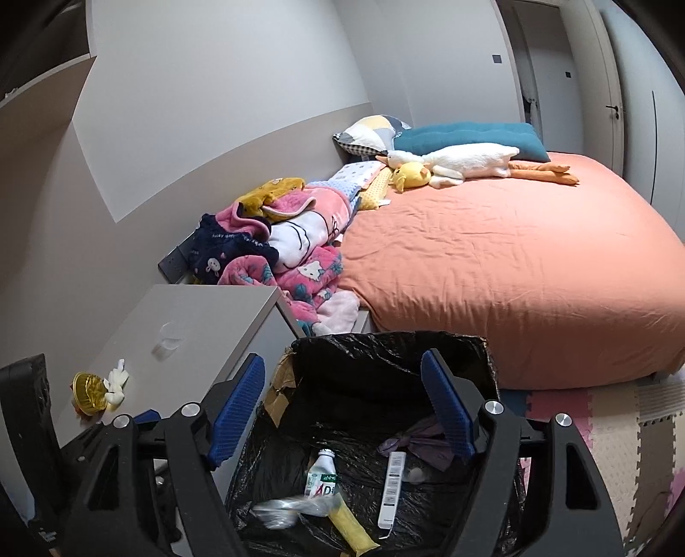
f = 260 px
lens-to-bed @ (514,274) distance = 64.3 cm
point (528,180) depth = 100.5 cm
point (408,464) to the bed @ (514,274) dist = 57.8 cm
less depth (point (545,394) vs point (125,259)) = Point (125,259)
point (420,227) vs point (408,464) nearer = Point (408,464)
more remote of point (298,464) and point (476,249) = Point (476,249)
